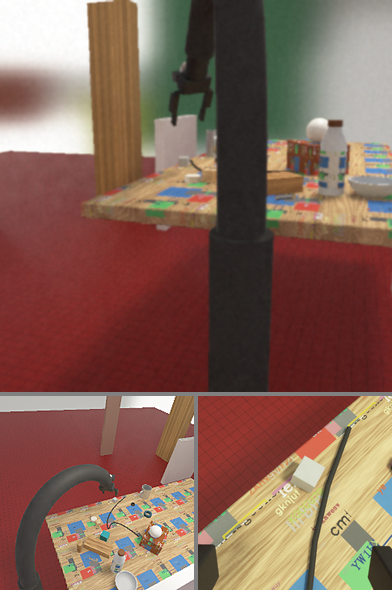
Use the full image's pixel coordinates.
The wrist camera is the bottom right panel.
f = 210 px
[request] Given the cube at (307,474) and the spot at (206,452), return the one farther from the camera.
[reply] The spot at (206,452) lies farther out.
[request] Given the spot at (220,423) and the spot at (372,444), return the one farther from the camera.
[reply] The spot at (220,423) lies farther out.
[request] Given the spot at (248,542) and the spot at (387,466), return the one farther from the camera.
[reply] The spot at (387,466) lies farther out.
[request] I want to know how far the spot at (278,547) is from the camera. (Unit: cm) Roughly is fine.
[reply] Around 22 cm.
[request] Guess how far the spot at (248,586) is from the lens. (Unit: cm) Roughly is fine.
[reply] It's roughly 21 cm from the lens.
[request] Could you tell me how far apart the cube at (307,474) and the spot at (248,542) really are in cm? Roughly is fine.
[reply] Around 10 cm.
